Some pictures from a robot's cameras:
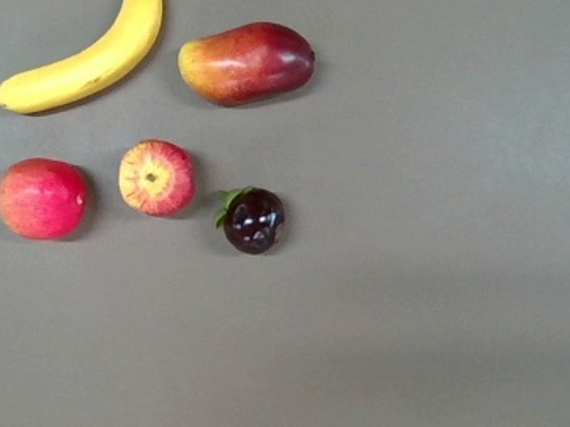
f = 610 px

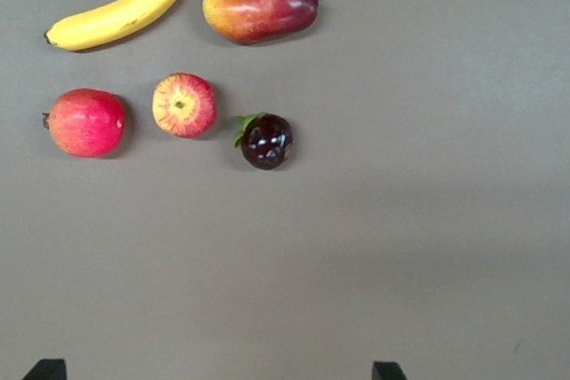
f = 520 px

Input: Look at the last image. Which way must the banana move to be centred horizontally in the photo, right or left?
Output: Right.
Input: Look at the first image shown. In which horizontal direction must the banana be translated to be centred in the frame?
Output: Right.
